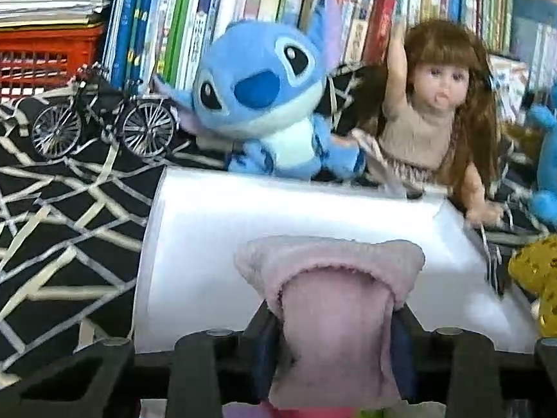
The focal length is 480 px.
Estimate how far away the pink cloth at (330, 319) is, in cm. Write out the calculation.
Actual size ≈ 4.9 cm
Edge pixels: (330, 238), (330, 408)
Apparent size = 408 − 238 = 170 px
Distance from the camera = focal length × actual size ÷ apparent size = 480 × 4.9 ÷ 170 = 13.8 cm
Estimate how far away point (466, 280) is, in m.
0.444
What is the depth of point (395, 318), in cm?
12.6
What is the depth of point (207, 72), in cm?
48.5
